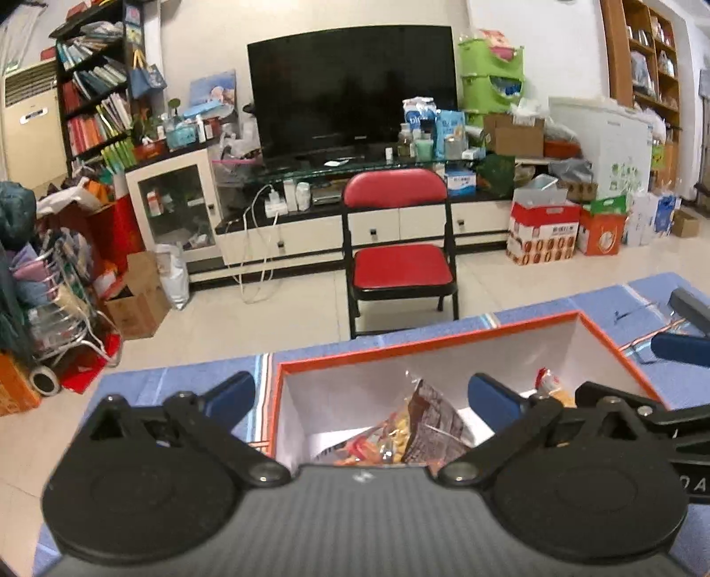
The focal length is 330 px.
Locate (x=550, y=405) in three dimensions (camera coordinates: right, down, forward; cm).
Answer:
(5.4, 3.3, 8.4)

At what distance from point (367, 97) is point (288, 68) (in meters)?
0.422

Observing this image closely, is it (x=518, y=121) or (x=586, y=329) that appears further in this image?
(x=518, y=121)

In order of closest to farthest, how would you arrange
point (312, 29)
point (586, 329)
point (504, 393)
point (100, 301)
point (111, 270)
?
point (504, 393), point (586, 329), point (100, 301), point (111, 270), point (312, 29)

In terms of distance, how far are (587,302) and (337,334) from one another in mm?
837

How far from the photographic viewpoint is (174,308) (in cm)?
136.1

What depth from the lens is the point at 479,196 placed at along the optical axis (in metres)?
1.408

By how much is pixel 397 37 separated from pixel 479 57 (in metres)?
0.460

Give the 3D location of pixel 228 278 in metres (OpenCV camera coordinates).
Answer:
(-0.669, -0.081, 1.508)

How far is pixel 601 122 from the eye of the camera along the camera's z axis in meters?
1.237

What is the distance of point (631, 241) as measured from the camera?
4.964 ft

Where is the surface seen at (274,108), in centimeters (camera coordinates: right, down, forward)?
(-45.5, -92.2, 139.9)

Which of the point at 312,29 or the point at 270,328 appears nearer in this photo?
the point at 270,328

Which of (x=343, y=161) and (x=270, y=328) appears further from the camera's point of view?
(x=343, y=161)

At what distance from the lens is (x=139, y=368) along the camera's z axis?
1.029 meters

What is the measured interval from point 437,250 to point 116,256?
4.978ft

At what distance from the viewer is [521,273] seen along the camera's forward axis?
1365 mm

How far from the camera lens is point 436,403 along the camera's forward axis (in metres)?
0.239

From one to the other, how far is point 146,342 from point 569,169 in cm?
213.8

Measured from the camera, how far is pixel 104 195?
1183 mm

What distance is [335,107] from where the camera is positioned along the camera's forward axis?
1.433m

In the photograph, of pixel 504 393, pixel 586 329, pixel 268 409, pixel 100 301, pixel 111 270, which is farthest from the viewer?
pixel 111 270

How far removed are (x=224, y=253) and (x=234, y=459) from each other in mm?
1490
